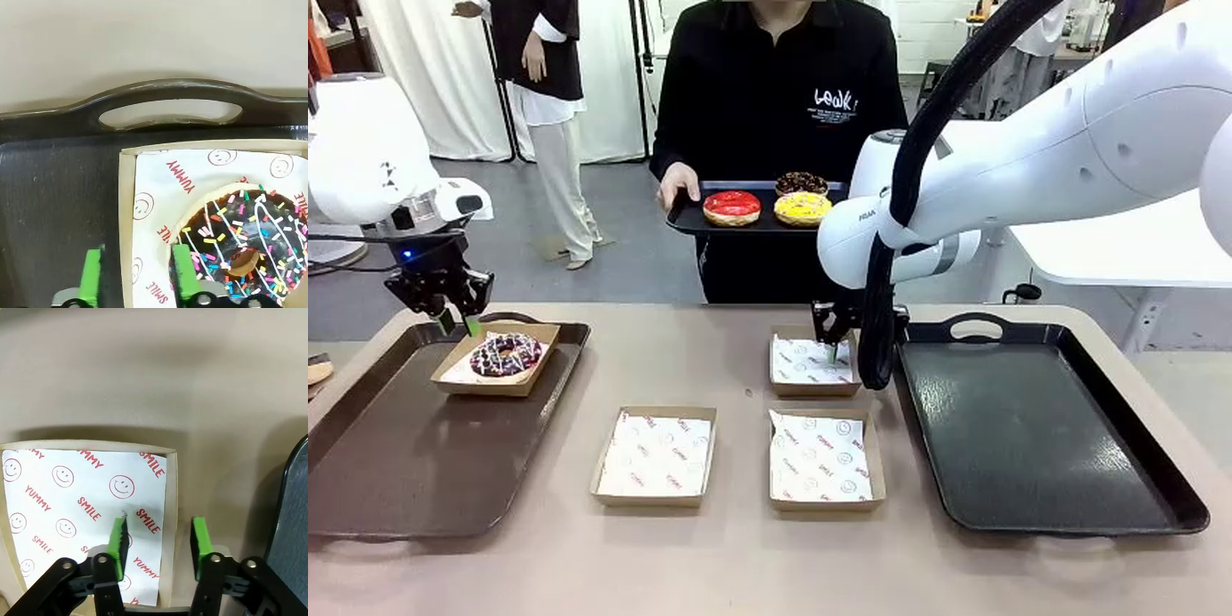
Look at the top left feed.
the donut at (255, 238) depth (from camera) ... 0.174 meters
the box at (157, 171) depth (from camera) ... 0.188 meters
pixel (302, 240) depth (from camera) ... 0.180 meters
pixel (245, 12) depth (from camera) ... 0.192 meters
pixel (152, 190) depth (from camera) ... 0.190 meters
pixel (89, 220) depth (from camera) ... 0.213 meters
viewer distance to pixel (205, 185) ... 0.190 meters
